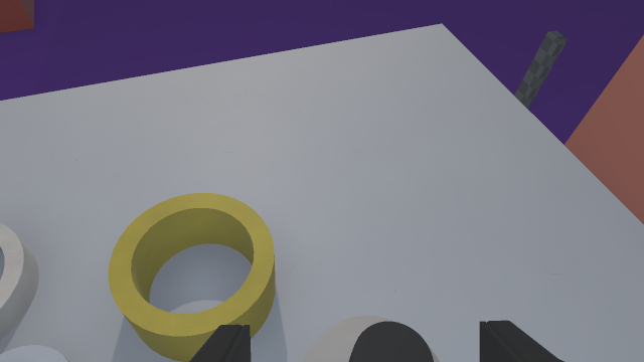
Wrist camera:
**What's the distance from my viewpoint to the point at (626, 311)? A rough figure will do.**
Roughly 0.33 meters from the viewpoint.

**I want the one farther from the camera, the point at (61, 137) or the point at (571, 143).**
The point at (571, 143) sits farther back.

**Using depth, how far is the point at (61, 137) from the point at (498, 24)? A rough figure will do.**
Approximately 2.20 meters.

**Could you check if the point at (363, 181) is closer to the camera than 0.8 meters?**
yes

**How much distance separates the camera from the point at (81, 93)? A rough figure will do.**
0.44 meters from the camera.

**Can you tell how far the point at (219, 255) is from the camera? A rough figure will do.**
The point at (219, 255) sits about 0.33 meters away.

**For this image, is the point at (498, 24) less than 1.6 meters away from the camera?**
no

